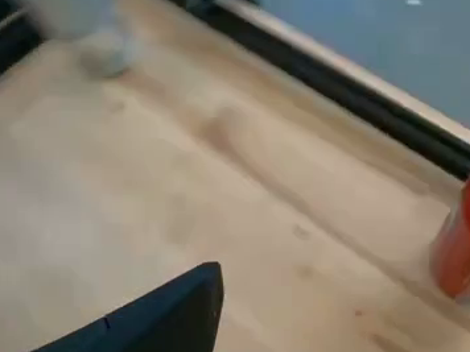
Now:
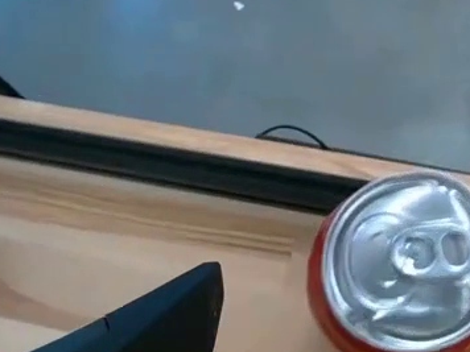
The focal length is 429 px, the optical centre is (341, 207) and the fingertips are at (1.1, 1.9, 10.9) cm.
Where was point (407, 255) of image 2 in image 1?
out of view
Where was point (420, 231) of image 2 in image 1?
out of view
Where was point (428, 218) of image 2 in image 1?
out of view
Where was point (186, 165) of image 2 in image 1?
[375, 105]
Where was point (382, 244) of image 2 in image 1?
out of view
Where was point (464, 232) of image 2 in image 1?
out of view
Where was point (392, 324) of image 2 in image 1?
out of view
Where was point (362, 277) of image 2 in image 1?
out of view
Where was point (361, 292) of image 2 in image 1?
out of view
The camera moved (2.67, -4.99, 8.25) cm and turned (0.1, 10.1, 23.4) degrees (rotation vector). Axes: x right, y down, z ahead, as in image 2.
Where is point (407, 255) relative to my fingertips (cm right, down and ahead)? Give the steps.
Same point in image 1: out of view, so can't triangulate
Estimated depth ≈ 12.2 cm
Right of the camera = (x − centre x) × depth ÷ focal length = (407 − 341) × 12.2 ÷ 429 = 1.9 cm
Down from the camera = (y − centre y) × depth ÷ focal length = (255 − 207) × 12.2 ÷ 429 = 1.4 cm
From the fingertips = (right, down, depth) − fingertips = (1.9, 1.4, 12.2) − (1.1, 1.9, 10.9) = (0.8, -0.5, 1.3) cm
Would closing now pinch that exact spot? maybe
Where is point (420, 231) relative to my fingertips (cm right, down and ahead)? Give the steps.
Same point in image 1: out of view, so can't triangulate
Estimated depth ≈ 12.4 cm
Right of the camera = (x − centre x) × depth ÷ focal length = (420 − 341) × 12.4 ÷ 429 = 2.3 cm
Down from the camera = (y − centre y) × depth ÷ focal length = (231 − 207) × 12.4 ÷ 429 = 0.7 cm
From the fingertips = (right, down, depth) − fingertips = (2.3, 0.7, 12.4) − (1.1, 1.9, 10.9) = (1.2, -1.2, 1.5) cm
Would closing now pinch that exact spot? no
